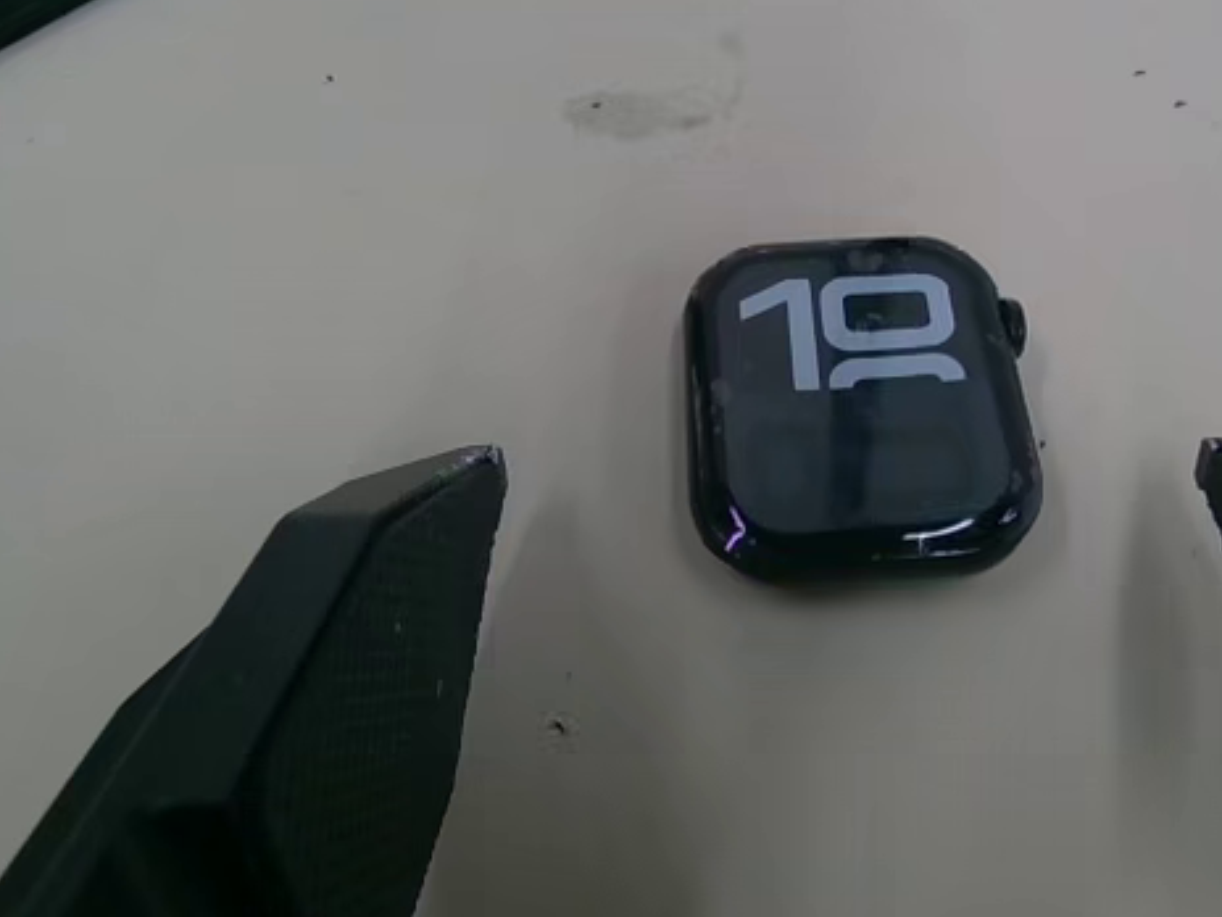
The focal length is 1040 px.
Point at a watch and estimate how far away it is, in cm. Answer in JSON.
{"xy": [862, 441], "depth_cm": 10.4}
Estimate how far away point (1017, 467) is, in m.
0.10
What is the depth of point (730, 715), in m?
0.10
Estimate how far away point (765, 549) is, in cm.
9.9
